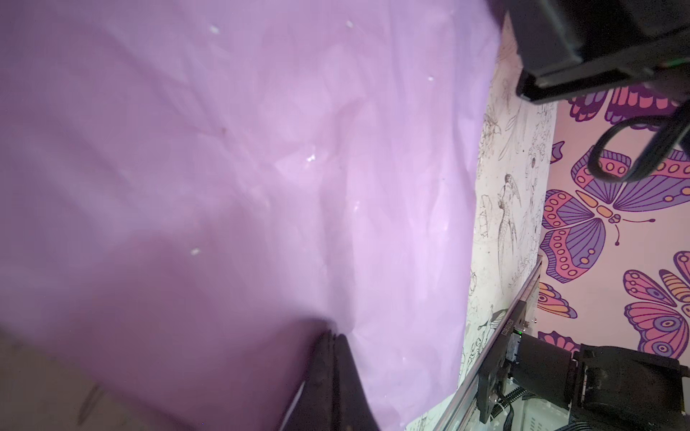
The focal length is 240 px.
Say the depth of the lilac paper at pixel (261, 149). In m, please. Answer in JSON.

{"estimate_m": 0.06}

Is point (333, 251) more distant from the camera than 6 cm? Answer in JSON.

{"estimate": true}

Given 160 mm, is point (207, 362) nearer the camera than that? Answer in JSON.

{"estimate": true}

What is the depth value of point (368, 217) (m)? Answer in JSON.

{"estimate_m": 0.09}

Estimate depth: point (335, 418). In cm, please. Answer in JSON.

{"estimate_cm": 6}

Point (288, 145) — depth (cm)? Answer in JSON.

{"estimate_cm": 6}

